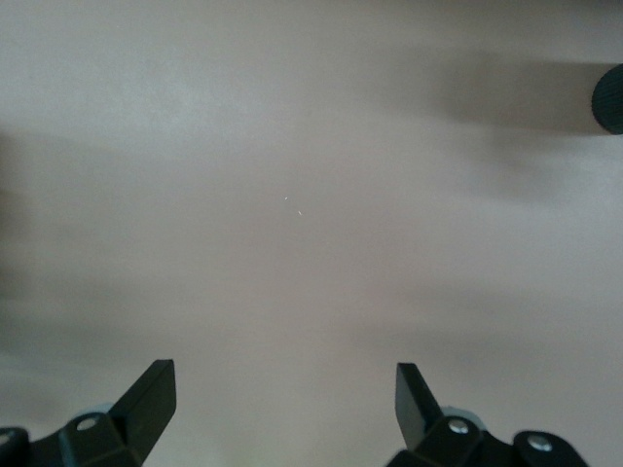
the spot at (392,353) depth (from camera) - 59 centimeters
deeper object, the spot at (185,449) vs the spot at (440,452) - the spot at (185,449)
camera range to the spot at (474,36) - 52 centimeters
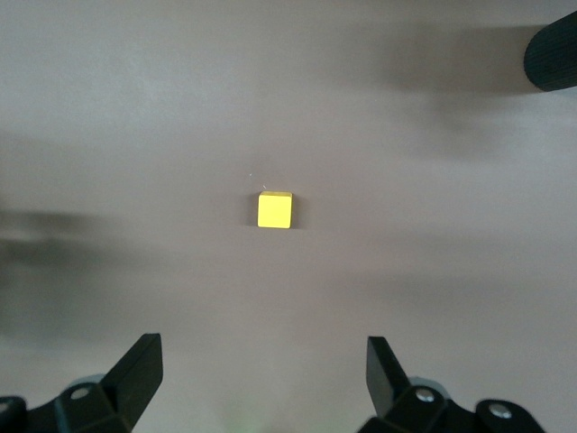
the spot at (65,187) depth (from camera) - 58 centimeters
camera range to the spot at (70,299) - 63 centimeters
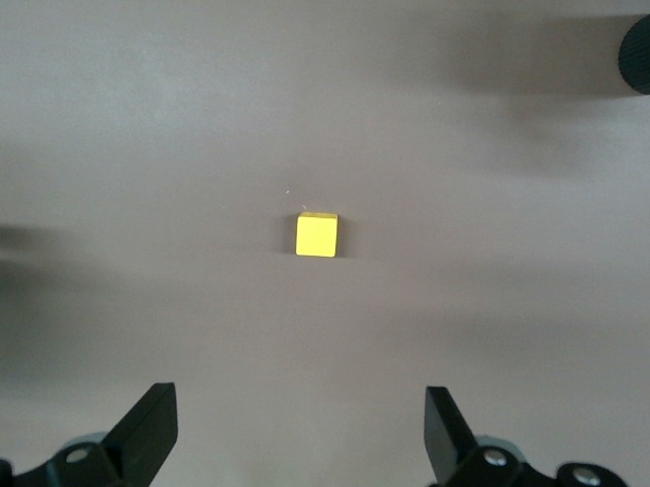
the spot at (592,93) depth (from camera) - 53 centimeters
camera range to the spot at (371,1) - 52 centimeters
